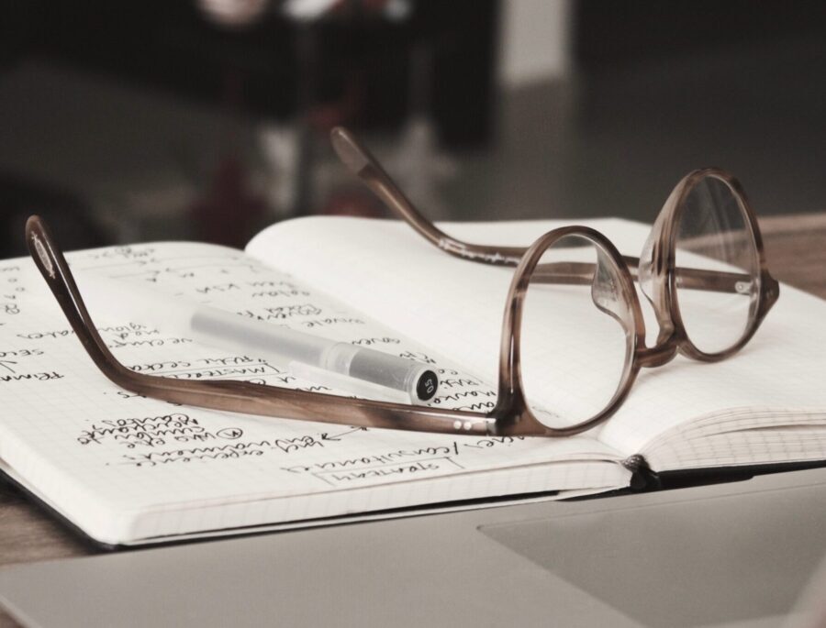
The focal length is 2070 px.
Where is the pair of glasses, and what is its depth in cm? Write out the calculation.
Location: (538, 326)
Edge pixels: (97, 365), (775, 288)
Size in pixels = sqrt((775 - 97)^2 + (365 - 288)^2) = 682 px
Physical size ≈ 17.2 cm
Distance = focal length * physical size / size in pixels = 2070 * 17.2 / 682 = 52.2 cm
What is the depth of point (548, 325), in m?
0.538
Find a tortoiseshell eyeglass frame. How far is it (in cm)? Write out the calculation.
Location: (510, 376)
Edge pixels: (86, 348), (775, 293)
Size in pixels = sqrt((775 - 86)^2 + (348 - 293)^2) = 691 px
Physical size ≈ 16.5 cm
Distance = focal length * physical size / size in pixels = 2070 * 16.5 / 691 = 49.4 cm
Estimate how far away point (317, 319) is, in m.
0.559
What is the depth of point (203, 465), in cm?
45.5
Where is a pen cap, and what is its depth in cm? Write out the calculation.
Location: (383, 369)
Edge pixels: (327, 353), (437, 386)
Size in pixels = sqrt((437 - 327)^2 + (386 - 353)^2) = 115 px
Physical size ≈ 2.8 cm
Distance = focal length * physical size / size in pixels = 2070 * 2.8 / 115 = 50.4 cm
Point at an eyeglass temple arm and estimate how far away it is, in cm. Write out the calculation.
Location: (235, 389)
Edge pixels: (29, 249), (496, 433)
Size in pixels = sqrt((496 - 29)^2 + (433 - 249)^2) = 502 px
Physical size ≈ 11.6 cm
Distance = focal length * physical size / size in pixels = 2070 * 11.6 / 502 = 47.8 cm
